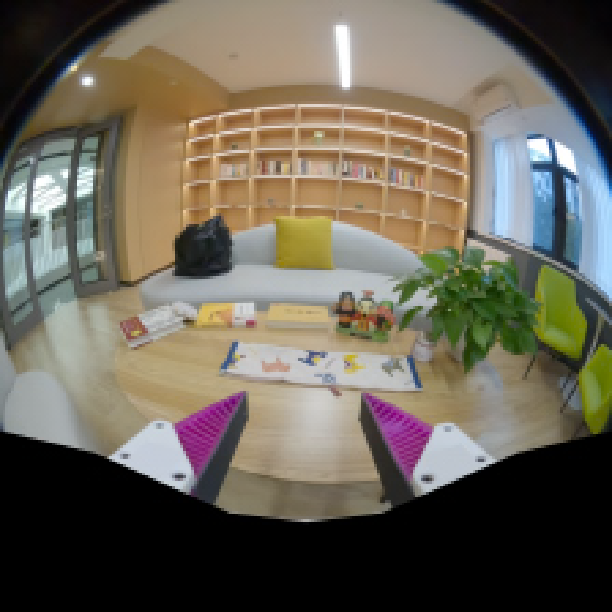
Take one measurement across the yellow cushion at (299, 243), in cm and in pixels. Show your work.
Real size ≈ 35.4 cm
Edge pixels: (277, 243), (329, 243)
Size in pixels = 329 − 277 = 52 px
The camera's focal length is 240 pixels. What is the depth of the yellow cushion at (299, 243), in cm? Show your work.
Depth = focal length × real size / size in pixels = 240 × 35.4 / 52 = 163.4 cm
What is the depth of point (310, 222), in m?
1.588
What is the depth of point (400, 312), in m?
1.040
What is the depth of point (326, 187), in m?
2.805
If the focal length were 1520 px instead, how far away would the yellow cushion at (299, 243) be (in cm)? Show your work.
Depth = focal length × real size / size in pixels = 1520 × 35.4 / 52 = 1034.8 cm
